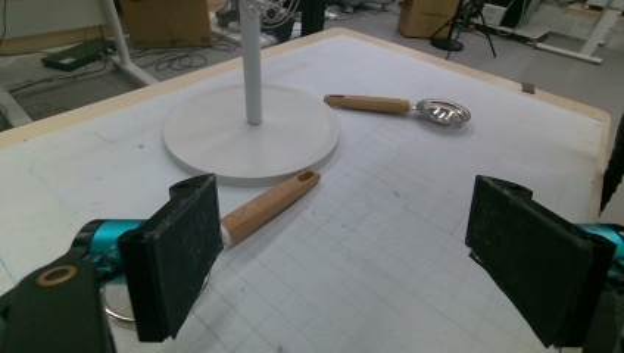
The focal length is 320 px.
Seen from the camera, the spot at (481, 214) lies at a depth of 0.10m.
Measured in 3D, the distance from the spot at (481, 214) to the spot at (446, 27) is 3.10m.
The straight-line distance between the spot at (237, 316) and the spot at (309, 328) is 0.05m.
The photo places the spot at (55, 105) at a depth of 1.53m.
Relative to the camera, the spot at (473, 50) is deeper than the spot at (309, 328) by 2.45m.
